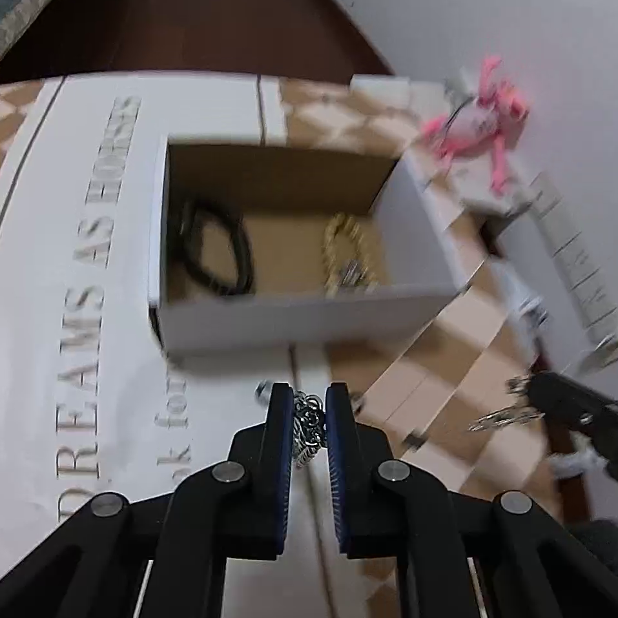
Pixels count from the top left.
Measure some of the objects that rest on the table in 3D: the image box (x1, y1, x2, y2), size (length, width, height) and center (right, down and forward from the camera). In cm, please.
white cardboard box: [148, 141, 466, 355]; [18.2, 12.9, 6.9]; [-0.7, -4.2, 25.4] cm

